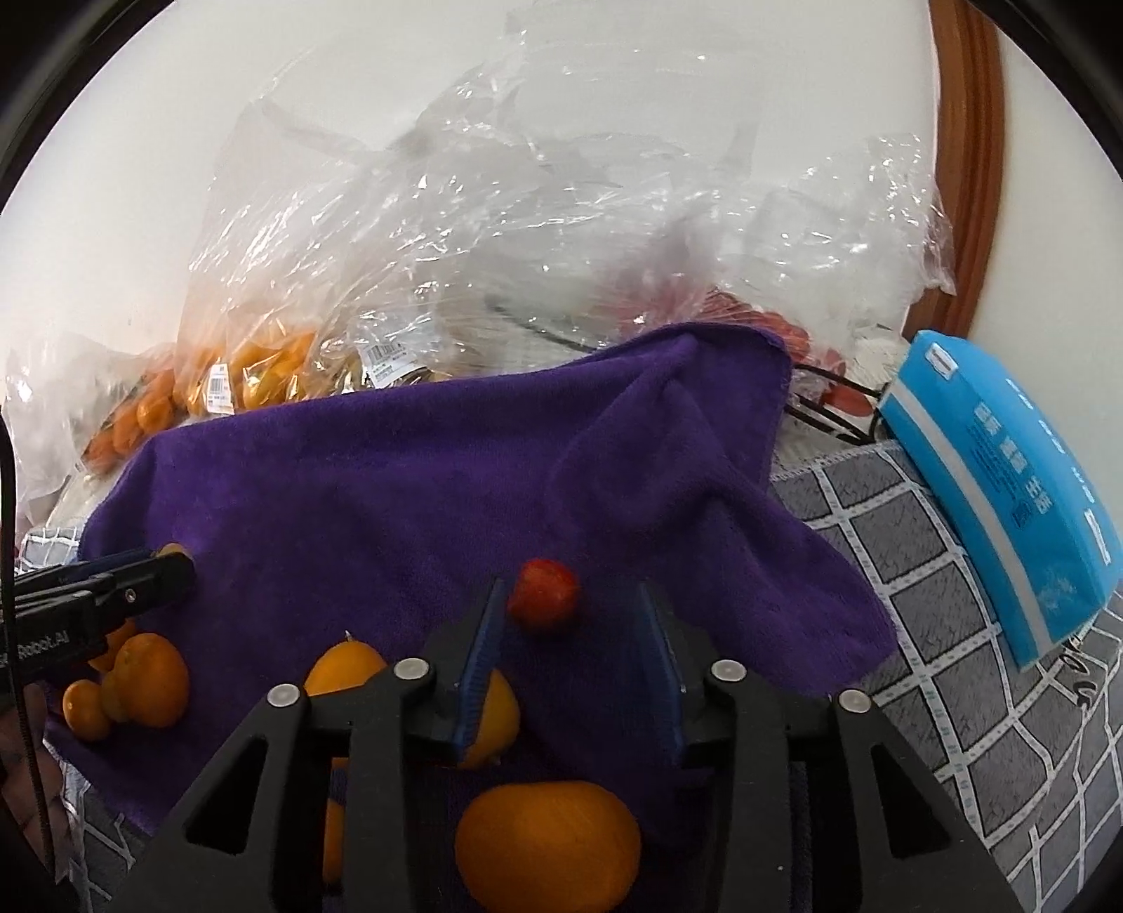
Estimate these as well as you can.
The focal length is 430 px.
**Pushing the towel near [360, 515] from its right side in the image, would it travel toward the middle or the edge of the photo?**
the edge

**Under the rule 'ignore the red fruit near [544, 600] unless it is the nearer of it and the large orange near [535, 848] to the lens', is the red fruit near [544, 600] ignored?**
yes

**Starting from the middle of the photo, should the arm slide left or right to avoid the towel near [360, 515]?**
right

